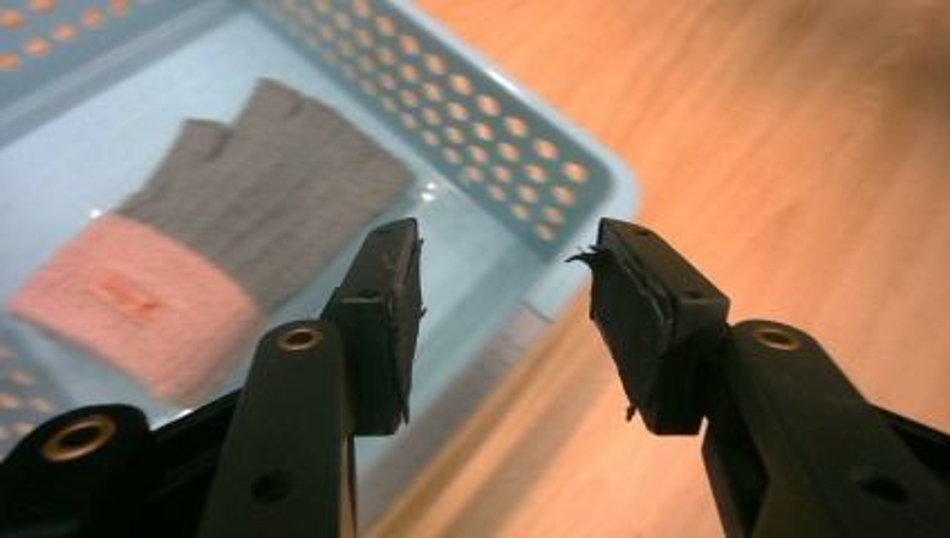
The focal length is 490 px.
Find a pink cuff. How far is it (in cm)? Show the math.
Pixel: (126, 294)
Edges: (108, 362), (178, 242)
Span in pixels = √((178 − 108)² + (362 − 242)²) = 139 px
True span ≈ 5.4 cm
Depth = focal length × true span / span in pixels = 490 × 5.4 / 139 = 19.0 cm
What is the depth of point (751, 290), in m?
0.254
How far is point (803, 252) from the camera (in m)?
0.267
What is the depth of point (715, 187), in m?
0.280
